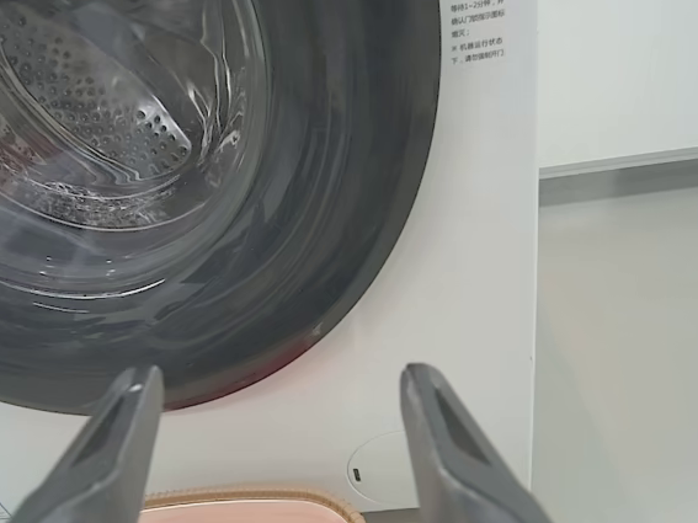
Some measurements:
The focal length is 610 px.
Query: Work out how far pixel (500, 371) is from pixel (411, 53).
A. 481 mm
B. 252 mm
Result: B
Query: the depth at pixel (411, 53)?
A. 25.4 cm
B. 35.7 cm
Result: B
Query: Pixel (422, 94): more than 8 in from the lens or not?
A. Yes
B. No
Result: A
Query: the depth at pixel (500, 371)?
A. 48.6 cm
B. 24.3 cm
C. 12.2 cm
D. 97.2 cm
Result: A
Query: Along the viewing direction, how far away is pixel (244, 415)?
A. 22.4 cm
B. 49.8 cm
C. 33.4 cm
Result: B
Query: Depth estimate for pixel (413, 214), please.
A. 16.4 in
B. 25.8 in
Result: A
